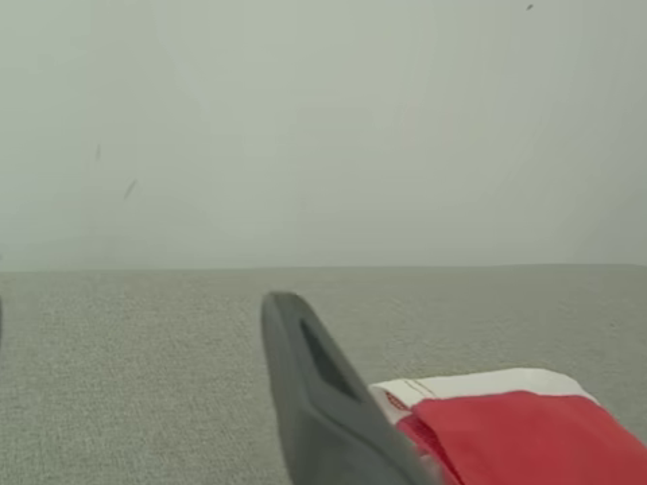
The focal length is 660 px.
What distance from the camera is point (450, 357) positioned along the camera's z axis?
41.6cm

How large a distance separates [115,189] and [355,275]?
0.226 meters

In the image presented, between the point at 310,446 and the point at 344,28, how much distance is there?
1.917ft

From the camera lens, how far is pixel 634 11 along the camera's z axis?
2.566 ft

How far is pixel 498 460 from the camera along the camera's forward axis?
9.67 inches

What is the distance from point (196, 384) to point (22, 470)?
10.2cm

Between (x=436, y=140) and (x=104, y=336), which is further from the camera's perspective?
(x=436, y=140)

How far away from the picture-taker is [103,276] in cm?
41.5

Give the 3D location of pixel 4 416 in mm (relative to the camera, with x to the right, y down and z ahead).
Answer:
(-135, 77, 265)

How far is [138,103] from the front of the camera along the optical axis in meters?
0.557

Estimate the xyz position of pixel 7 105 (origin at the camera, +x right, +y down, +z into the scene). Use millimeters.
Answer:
(-253, -115, 501)

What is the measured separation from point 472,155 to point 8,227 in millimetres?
479

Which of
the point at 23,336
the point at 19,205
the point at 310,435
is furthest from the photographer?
the point at 19,205

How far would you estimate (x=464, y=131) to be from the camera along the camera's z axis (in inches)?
29.22

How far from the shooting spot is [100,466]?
256 millimetres

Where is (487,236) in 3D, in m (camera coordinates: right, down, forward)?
(0.174, -0.007, 0.821)

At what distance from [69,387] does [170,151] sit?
1.093 feet

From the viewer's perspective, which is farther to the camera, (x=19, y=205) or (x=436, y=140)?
(x=436, y=140)

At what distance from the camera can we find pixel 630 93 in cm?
83.1

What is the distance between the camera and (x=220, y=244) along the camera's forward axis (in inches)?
25.90

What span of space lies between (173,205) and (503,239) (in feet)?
1.309

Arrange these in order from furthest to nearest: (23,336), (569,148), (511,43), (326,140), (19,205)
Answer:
1. (569,148)
2. (511,43)
3. (326,140)
4. (19,205)
5. (23,336)
